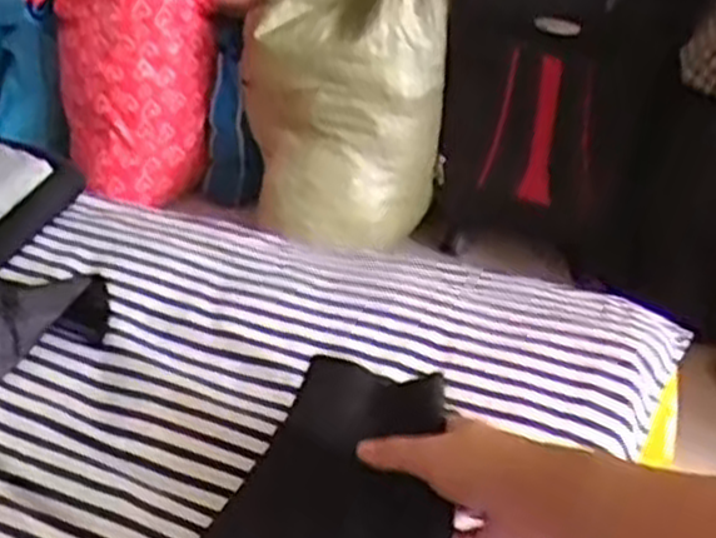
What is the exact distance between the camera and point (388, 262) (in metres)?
0.953

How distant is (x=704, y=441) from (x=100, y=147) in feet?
3.711

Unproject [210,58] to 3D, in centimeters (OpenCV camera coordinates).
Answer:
(-25.3, -36.3, 166.3)

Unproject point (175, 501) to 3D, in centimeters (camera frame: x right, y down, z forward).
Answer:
(-13.1, 16.7, 70.0)

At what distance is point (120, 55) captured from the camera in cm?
162.0

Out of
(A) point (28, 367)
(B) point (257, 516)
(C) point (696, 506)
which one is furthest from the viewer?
(A) point (28, 367)

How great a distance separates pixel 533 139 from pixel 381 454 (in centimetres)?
98.7

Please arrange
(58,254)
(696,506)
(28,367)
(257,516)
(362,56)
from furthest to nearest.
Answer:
(362,56) → (58,254) → (28,367) → (257,516) → (696,506)

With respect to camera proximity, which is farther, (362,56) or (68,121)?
(68,121)

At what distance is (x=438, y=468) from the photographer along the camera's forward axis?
1.943 ft

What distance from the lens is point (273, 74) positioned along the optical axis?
1566 mm

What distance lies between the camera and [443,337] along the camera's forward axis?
833mm

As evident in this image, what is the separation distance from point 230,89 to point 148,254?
80.7cm

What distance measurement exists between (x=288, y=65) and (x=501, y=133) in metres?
0.351

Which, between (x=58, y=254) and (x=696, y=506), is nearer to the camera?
(x=696, y=506)

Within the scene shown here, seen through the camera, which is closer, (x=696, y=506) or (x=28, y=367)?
(x=696, y=506)

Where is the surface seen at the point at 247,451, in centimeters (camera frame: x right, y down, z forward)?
(-8.3, 13.7, 73.4)

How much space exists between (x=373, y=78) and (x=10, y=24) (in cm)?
76.4

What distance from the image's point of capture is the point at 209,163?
179.6 centimetres

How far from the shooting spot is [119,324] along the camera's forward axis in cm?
85.4

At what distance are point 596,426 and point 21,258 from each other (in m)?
0.553

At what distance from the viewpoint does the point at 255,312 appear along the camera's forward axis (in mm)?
870

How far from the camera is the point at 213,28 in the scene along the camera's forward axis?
5.388 feet
